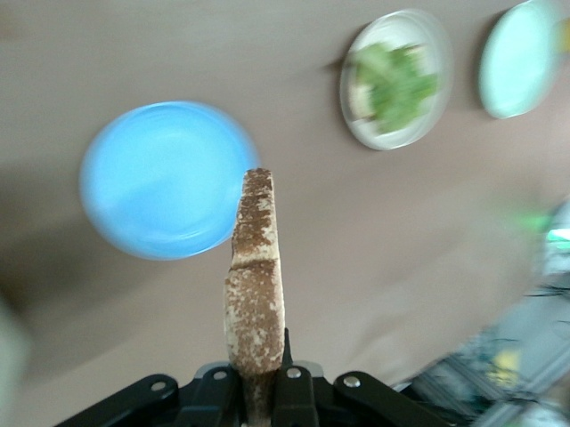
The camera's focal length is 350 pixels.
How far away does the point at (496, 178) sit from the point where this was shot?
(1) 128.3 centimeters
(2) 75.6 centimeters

(2) 75.6 centimeters

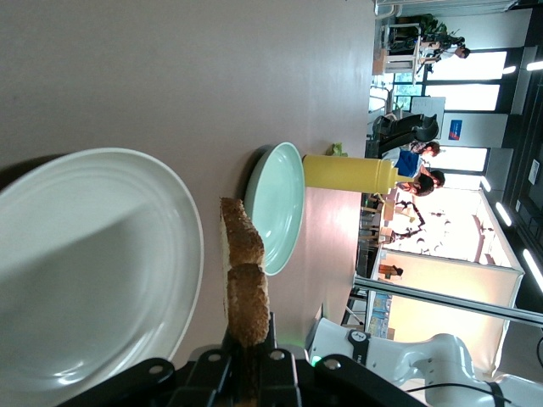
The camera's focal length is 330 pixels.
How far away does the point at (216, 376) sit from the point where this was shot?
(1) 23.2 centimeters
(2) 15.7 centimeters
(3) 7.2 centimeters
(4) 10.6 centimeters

(4) 10.6 centimeters

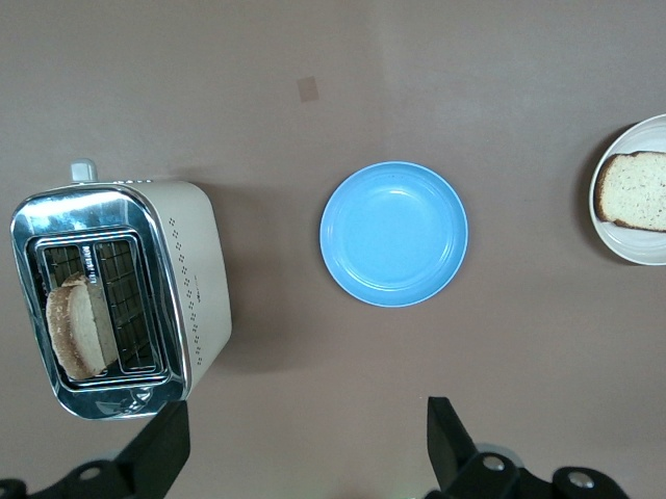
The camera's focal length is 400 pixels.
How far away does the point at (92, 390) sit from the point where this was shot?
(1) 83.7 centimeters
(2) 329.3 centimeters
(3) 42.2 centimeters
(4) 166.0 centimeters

(3) 42.2 centimeters

